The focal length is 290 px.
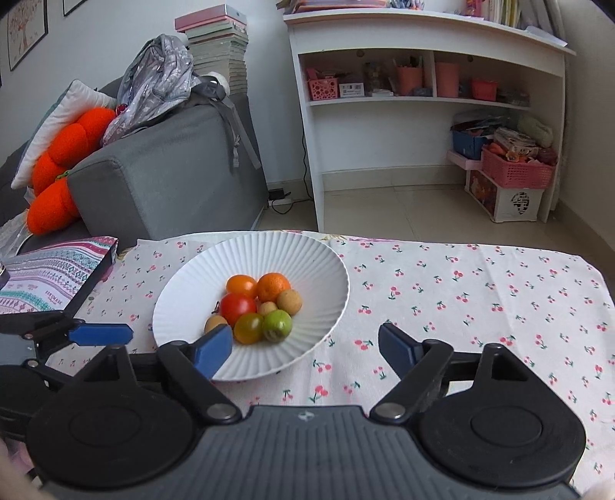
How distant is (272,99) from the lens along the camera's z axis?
1.04 metres

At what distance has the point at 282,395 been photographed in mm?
230

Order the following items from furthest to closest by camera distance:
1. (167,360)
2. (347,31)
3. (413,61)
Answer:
(413,61), (347,31), (167,360)

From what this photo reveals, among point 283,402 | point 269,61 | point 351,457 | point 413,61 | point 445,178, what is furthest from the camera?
point 445,178

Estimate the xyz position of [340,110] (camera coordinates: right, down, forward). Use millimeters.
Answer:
(150, -645, 1094)

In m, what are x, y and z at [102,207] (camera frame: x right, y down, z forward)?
(-0.386, -0.102, 0.440)

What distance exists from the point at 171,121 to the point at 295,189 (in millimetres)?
755

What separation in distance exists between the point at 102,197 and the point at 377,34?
2.559ft

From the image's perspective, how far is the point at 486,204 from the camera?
3.256 ft

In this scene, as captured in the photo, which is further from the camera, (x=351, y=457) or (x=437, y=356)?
(x=437, y=356)

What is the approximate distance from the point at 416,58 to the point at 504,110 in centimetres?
46.8

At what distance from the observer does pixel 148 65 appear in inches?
25.46

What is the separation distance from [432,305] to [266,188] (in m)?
1.04

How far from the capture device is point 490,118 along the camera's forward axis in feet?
3.01

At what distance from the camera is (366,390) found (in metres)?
0.22

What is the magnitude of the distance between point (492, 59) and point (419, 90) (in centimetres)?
45.9

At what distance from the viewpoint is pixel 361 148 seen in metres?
1.20

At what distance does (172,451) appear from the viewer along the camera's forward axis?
40 millimetres

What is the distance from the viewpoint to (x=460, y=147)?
1044 mm

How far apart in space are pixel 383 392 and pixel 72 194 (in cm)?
62.6

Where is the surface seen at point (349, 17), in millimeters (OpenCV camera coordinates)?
(118, -654, 552)

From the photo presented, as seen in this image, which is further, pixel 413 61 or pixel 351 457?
pixel 413 61

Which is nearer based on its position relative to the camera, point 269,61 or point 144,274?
point 144,274
